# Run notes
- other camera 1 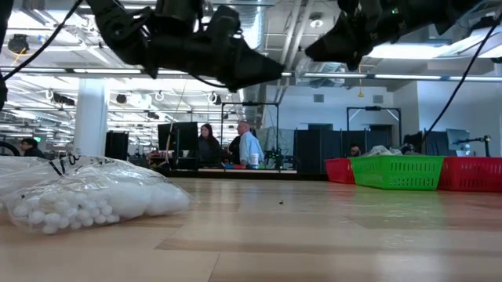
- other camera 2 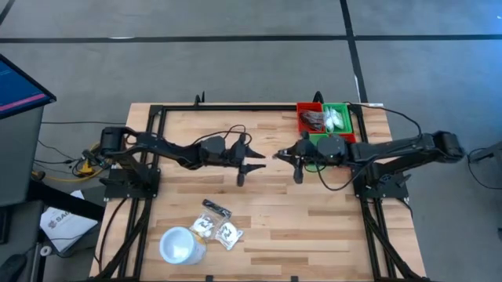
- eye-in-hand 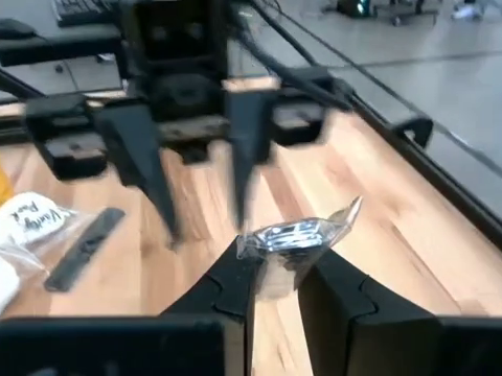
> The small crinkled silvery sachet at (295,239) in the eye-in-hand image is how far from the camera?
7.4 centimeters
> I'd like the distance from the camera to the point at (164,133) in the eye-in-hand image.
20.3 centimeters
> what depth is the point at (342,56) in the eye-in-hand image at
343.7 centimeters
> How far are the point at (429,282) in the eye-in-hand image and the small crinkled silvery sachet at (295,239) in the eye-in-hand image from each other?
34.7 centimeters
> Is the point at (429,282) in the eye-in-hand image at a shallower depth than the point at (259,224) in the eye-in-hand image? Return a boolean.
true
